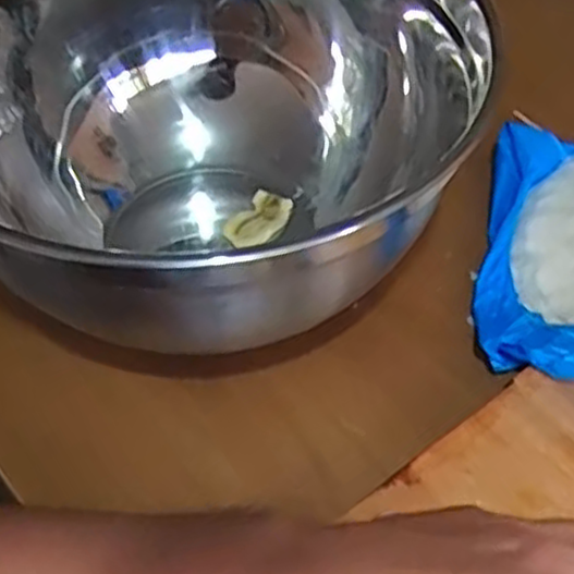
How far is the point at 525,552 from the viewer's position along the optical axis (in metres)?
0.297

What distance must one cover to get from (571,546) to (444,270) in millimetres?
239

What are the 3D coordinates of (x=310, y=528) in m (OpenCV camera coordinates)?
(0.009, 0.093, 0.312)

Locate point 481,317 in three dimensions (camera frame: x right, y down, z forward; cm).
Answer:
(11.7, 1.9, 49.3)

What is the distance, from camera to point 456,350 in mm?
486

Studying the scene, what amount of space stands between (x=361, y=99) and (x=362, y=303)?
127 millimetres

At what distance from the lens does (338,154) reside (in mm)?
480

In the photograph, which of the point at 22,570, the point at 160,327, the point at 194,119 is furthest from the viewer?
the point at 194,119

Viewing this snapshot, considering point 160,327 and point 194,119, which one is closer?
point 160,327

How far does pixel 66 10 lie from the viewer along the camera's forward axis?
515 millimetres

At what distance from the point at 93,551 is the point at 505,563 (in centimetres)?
15.4

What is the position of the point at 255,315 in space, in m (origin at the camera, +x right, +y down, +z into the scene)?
(-0.015, 0.014, 0.390)

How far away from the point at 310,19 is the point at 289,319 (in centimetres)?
16.0

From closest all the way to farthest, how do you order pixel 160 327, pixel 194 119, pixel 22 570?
pixel 22 570 → pixel 160 327 → pixel 194 119

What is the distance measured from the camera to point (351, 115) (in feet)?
1.518

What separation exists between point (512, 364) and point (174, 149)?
10.06 inches

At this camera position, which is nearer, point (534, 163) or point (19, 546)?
point (19, 546)

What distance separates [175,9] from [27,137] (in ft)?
0.435

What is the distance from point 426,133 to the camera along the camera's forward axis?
1.478 feet

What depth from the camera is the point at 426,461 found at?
1.375ft

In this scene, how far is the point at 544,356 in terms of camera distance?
444 millimetres

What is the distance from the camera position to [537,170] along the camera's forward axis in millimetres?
563
